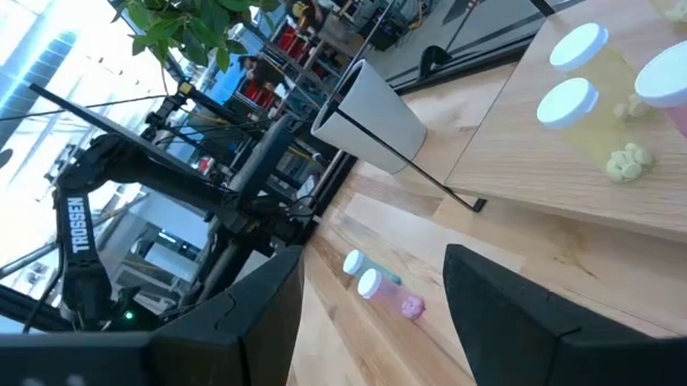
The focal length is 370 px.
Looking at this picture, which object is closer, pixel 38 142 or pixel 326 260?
pixel 326 260

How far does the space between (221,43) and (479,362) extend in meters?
0.488

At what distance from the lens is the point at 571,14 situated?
326 mm

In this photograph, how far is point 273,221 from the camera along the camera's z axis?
30.18 inches

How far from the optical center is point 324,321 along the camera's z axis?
0.509 meters

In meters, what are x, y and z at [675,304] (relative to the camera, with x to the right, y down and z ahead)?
(0.170, 0.058, 0.188)

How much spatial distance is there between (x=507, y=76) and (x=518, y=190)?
253 millimetres

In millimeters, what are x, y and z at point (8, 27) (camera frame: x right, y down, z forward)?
(-3143, -1548, 3444)

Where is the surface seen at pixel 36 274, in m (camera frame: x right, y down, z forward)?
(-3.020, 0.799, 3.560)

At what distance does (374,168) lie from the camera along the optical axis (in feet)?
2.241

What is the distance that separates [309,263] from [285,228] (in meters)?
0.118

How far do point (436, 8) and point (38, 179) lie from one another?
431.0cm

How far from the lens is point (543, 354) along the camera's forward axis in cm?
6.2

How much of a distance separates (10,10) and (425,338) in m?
4.836

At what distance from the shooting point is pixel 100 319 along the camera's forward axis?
49.7cm

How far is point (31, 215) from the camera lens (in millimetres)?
3569

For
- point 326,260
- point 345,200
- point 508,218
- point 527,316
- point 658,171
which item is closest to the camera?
point 527,316

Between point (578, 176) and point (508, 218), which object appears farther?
point (508, 218)

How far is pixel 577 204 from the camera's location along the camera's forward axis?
0.216m

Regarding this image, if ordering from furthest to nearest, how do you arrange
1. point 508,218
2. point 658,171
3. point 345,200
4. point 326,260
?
point 345,200
point 326,260
point 508,218
point 658,171

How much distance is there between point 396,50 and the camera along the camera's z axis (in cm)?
406.8

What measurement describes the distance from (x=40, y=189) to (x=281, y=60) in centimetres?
270.5

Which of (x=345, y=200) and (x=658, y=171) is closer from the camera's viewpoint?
(x=658, y=171)
